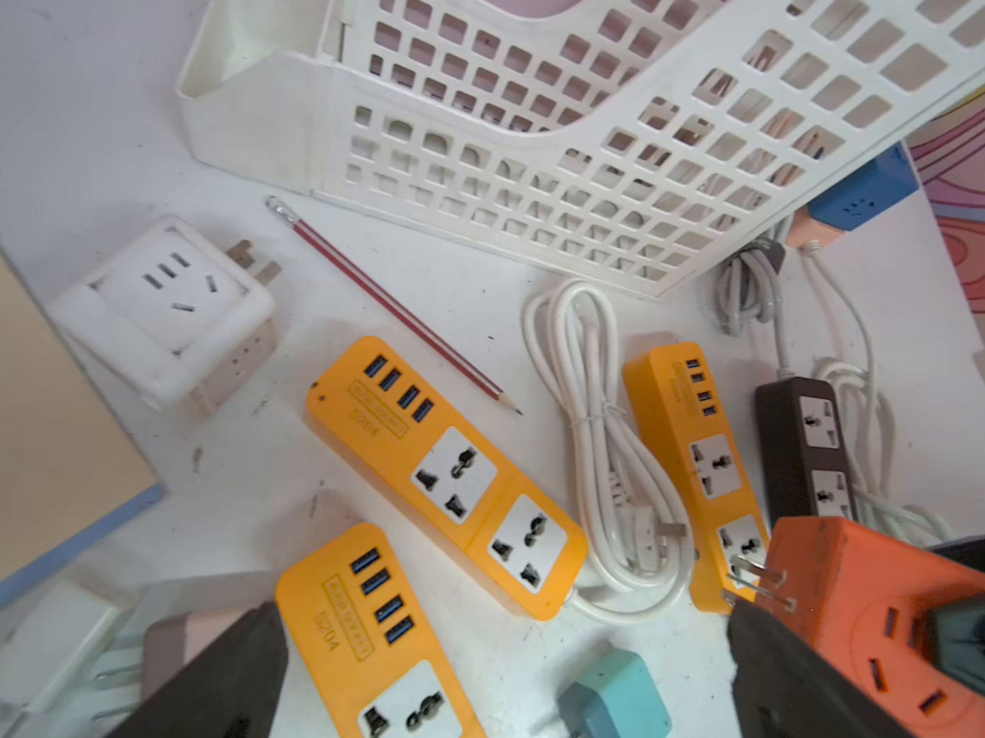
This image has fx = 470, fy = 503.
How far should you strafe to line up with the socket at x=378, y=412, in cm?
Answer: 6.0 cm to the left, approximately.
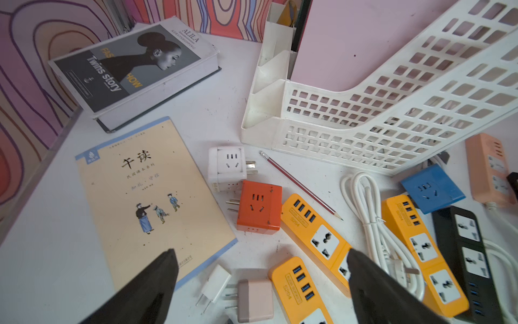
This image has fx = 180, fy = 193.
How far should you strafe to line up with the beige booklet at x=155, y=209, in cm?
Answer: 16.4 cm to the left, approximately.
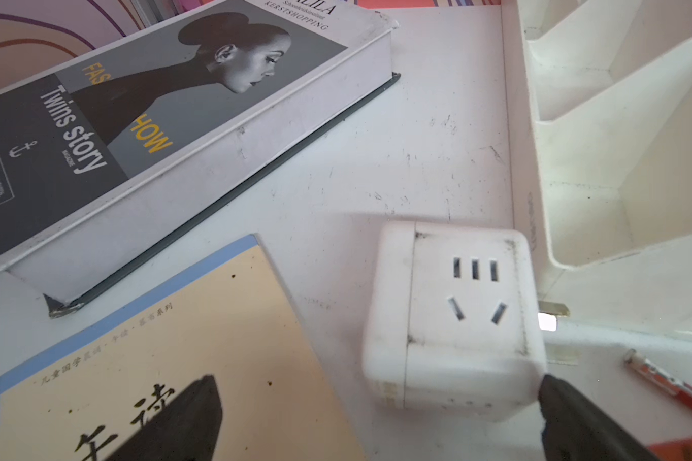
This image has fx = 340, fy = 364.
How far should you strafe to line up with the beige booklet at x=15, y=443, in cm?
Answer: 15.6 cm to the left, approximately.
